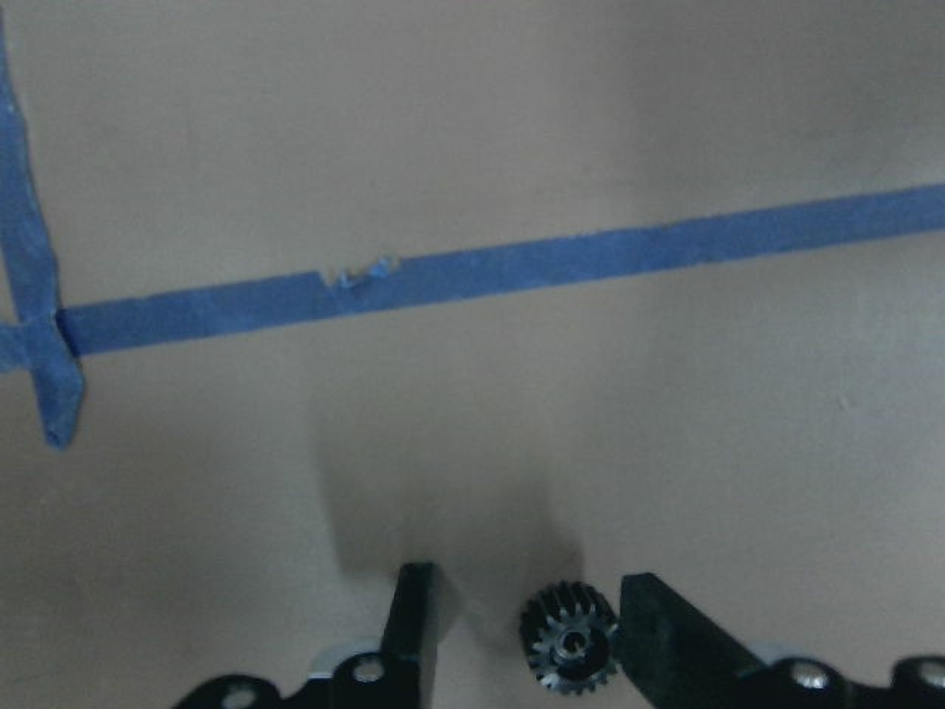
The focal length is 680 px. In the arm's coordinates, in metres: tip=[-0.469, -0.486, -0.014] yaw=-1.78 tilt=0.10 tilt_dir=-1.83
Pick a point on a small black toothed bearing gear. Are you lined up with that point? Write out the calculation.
Small black toothed bearing gear: pixel (569, 647)
Where the gripper would land: (529, 602)
Offset right in the image ≈ 0.008 m
Offset up in the image ≈ -0.007 m
Image right, in the arm's axes = (cos(yaw), sin(yaw)) = (cos(-1.78), sin(-1.78)) = (-0.208, -0.978)
Image up, in the arm's axes = (-sin(yaw), cos(yaw)) = (0.978, -0.208)
Move = offset right × image right + offset up × image up = 0.008 × (-0.208, -0.978) + (-0.007) × (0.978, -0.208) = (-0.009, -0.006) m
New position = tip + move = (-0.469, -0.486) + (-0.009, -0.006) = (-0.478, -0.492) m
Distance to move = √((-0.009)² + (-0.006)²) = 0.011 m
Lined up (within 0.02 m)? 0.011 < 0.02, so yes
